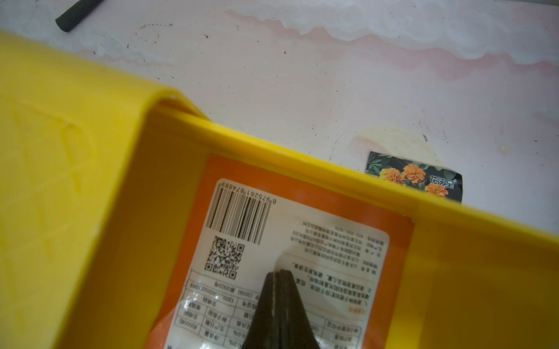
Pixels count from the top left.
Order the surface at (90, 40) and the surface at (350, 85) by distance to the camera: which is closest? the surface at (350, 85)
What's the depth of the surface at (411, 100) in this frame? 0.255 m
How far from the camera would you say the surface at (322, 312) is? 0.097 m
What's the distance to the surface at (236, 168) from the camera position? 0.109 m
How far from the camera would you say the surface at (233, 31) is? 0.292 m
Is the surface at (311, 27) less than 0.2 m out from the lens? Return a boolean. false
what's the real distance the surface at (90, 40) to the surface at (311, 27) 0.349 m
